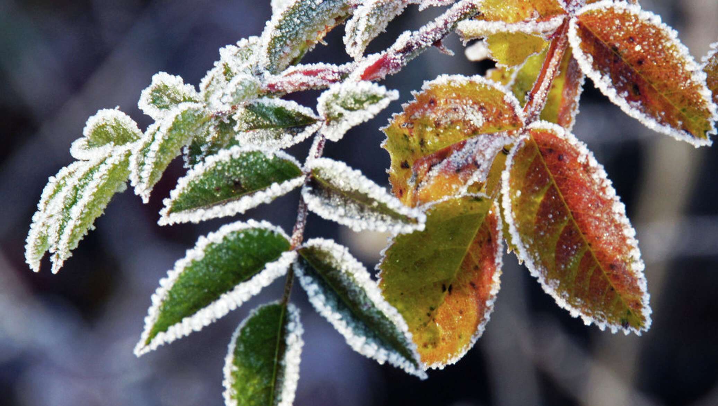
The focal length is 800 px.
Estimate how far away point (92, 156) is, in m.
0.114
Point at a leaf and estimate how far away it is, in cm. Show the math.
Location: (574, 231)
Endpoints: (527, 131), (627, 333)
Span in the image = √((627 − 527)² + (333 − 131)²) = 225 px
Actual span ≈ 3.0 cm
Depth = focal length × actual span ÷ span in the image = 800 × 3.0 ÷ 225 = 10.7 cm
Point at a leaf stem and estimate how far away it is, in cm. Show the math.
Location: (301, 215)
Endpoints: (283, 304), (319, 134)
Span in the image = √((319 − 283)² + (304 − 134)²) = 174 px
Actual span ≈ 2.3 cm
Depth = focal length × actual span ÷ span in the image = 800 × 2.3 ÷ 174 = 10.6 cm
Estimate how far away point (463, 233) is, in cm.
11.0
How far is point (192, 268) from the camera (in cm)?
9.7
